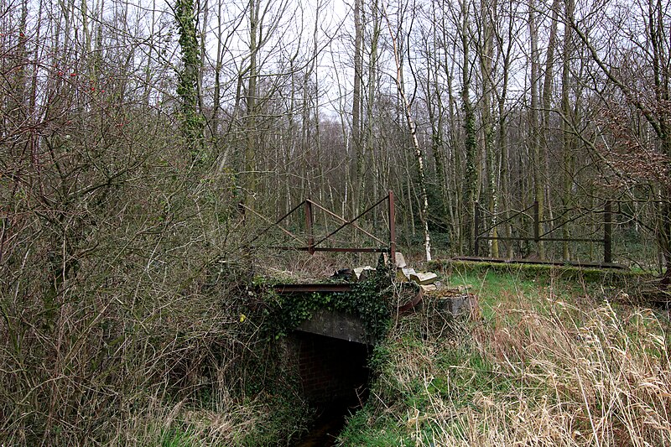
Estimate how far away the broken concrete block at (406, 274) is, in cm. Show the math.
Opposite edges: (396, 273), (416, 273)
Actual size ≈ 32.8 cm
Apparent size = 416 - 396 = 20 px
Focal length ≈ 470 px
Depth = focal length · actual size / apparent size = 470 · 32.8 / 20 = 770.8 cm
